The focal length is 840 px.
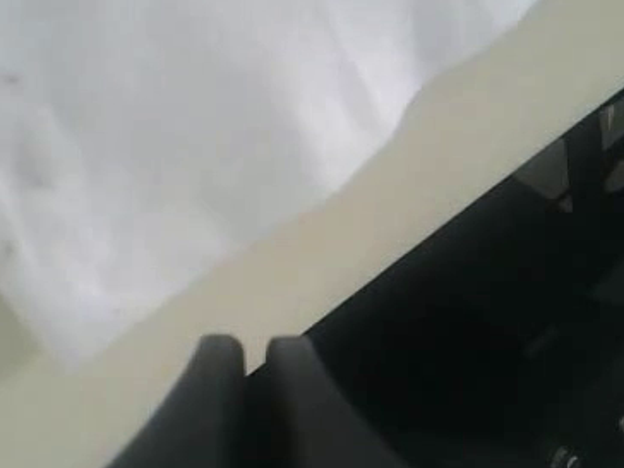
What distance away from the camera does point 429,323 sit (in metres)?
0.273

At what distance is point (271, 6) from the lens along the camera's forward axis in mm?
205

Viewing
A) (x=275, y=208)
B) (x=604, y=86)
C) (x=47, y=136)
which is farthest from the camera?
(x=604, y=86)

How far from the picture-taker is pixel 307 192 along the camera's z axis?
0.745 feet

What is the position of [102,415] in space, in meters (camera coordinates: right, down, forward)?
(-0.052, 0.045, 0.208)

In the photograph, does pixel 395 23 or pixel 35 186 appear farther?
pixel 395 23

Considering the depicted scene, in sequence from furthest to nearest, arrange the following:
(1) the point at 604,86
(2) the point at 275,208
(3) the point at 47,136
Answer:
1. (1) the point at 604,86
2. (2) the point at 275,208
3. (3) the point at 47,136

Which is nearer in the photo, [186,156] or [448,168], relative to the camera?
[186,156]

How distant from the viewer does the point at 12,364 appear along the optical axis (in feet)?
0.623

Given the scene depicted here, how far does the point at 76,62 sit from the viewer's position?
18.0 centimetres

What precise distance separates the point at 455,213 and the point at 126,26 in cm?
12.4

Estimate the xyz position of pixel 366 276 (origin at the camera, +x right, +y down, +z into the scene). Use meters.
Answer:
(0.016, 0.013, 0.249)

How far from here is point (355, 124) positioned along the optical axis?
23.1 cm

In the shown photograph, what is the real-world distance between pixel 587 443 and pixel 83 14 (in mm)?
210

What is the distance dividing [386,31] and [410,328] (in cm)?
9.3

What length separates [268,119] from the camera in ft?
0.699

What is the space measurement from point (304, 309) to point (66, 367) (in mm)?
70

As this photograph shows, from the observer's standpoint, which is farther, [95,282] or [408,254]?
[408,254]

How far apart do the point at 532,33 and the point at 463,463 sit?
14.4 cm

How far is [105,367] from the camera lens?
0.205 m

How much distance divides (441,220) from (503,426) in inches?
3.00

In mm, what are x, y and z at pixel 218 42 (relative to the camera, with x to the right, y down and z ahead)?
(-22, -45, 199)

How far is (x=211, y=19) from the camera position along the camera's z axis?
0.644ft
